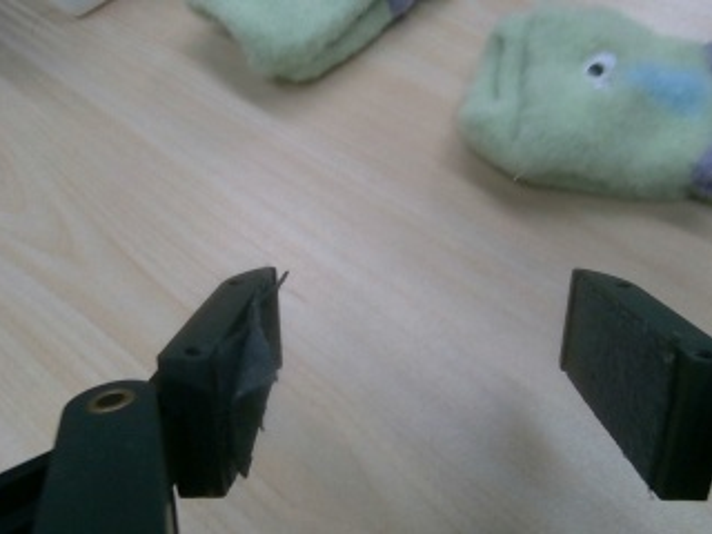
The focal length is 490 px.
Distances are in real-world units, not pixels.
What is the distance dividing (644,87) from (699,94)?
0.018 m

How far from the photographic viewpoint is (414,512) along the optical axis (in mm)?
114

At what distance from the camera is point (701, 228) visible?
14.4cm

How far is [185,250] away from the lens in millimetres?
158

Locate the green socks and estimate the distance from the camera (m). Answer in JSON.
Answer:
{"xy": [664, 110], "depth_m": 0.143}

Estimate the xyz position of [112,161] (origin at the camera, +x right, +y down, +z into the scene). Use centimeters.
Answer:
(-8.9, -3.9, 18.1)

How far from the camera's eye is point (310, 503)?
118mm

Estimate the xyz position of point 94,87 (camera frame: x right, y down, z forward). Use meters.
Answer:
(-0.107, -0.074, 0.203)

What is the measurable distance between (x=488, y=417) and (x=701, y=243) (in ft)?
0.283

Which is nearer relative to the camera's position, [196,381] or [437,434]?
[196,381]

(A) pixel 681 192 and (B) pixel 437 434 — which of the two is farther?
(A) pixel 681 192

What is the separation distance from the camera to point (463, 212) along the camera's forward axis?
0.155 m

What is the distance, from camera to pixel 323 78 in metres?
0.193

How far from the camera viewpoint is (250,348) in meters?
0.081

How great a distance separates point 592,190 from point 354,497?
0.116m

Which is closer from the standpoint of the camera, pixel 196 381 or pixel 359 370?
pixel 196 381

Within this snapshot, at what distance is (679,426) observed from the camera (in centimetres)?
6.6

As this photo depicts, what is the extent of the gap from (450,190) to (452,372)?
62 millimetres
